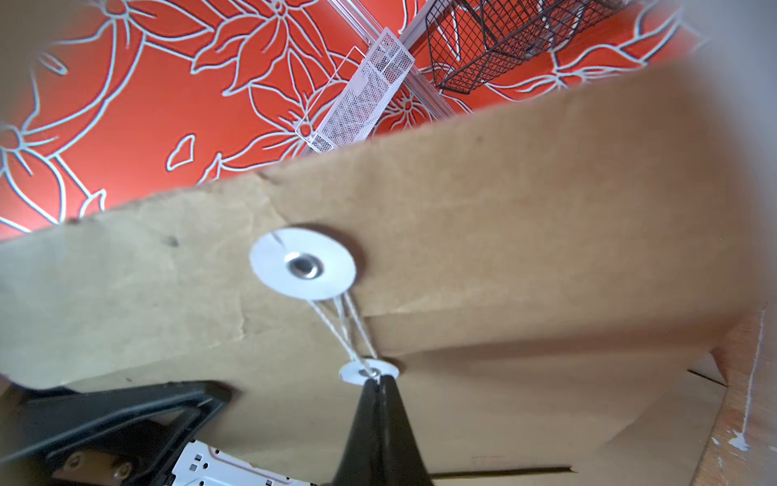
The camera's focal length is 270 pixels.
**Question:** If a level laser beam moves upward across the image from its bottom, which of the small white paper disc at (351,373) or the metal eyelet at (302,265) does it cross first?
A: the metal eyelet B: the small white paper disc
**Answer:** B: the small white paper disc

**Question:** If a function returns true when its first argument is nearer the camera, does `check(the small white paper disc at (351,373), the metal eyelet at (302,265))` return true?
A: no B: yes
**Answer:** A: no

**Question:** After exchanging the positions of the metal eyelet at (302,265) and the small white paper disc at (351,373), would the camera see the small white paper disc at (351,373) as the nearer of the two?
A: no B: yes
**Answer:** B: yes

